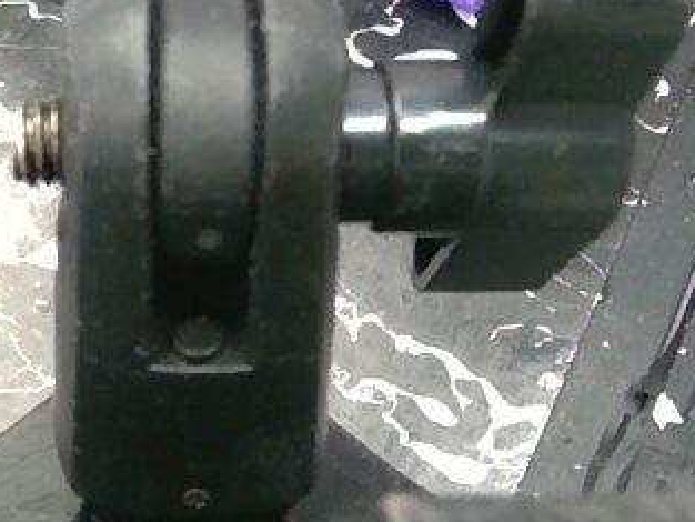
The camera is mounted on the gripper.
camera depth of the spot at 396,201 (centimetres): 6.8
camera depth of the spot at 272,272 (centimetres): 6.0
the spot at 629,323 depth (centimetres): 37.7
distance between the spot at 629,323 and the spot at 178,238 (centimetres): 33.9
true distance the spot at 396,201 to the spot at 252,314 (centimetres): 1.3
